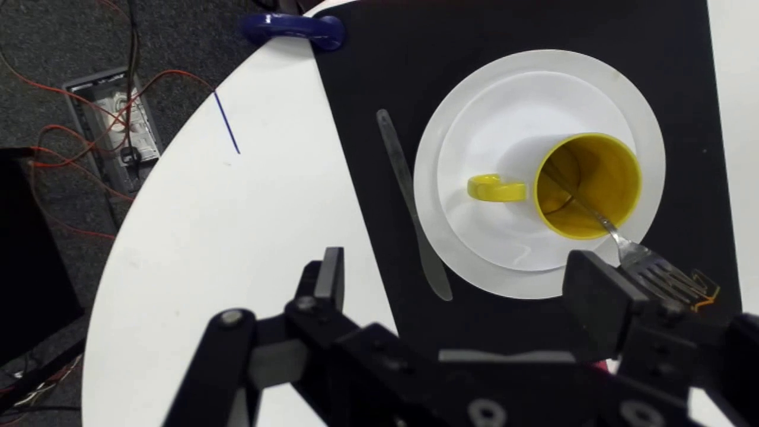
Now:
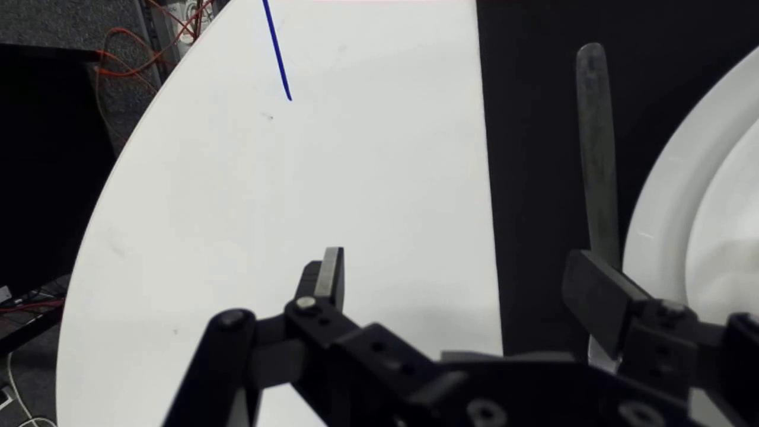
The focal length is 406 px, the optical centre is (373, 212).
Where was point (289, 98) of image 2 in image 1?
[238, 152]
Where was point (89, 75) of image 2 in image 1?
[22, 169]
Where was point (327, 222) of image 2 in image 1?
[269, 219]
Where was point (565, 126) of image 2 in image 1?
[380, 147]
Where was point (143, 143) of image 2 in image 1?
[151, 191]
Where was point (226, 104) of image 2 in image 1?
[203, 161]
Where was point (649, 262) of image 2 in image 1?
[428, 204]
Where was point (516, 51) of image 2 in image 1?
[350, 116]
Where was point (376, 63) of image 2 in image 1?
[283, 129]
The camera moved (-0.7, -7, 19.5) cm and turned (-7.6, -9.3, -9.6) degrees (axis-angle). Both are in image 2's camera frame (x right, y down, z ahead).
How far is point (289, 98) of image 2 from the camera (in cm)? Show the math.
In image 1: (238, 152)
Lens distortion: small
With the camera's turn undone = (238, 152) rotated by (7.6, 9.3, 9.6) degrees = (321, 83)
Parallax in x = 321 - 289 = 32 px
Pixels from centre = 321 - 373 = -52 px
Depth = (focal length * move right - pixels from centre * move ahead) / parallax = (406 * (-0.7) - (-52) * 19.5) / 32 = (-284.2 - (-1014)) / 32 = 729.8 / 32 = 22.8 cm
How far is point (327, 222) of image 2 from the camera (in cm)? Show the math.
In image 1: (269, 219)
Lens distortion: small
With the camera's turn undone = (269, 219) rotated by (7.6, 9.3, 9.6) degrees = (341, 154)
Parallax in y = 154 - 222 = -68 px
Pixels from centre = 154 - 212 = -58 px
Depth = (focal length * move down - pixels from centre * move ahead) / parallax = (406 * (-7) - (-58) * 19.5) / (-68) = (-2842 - (-1131)) / (-68) = -1711 / (-68) = 25.2 cm
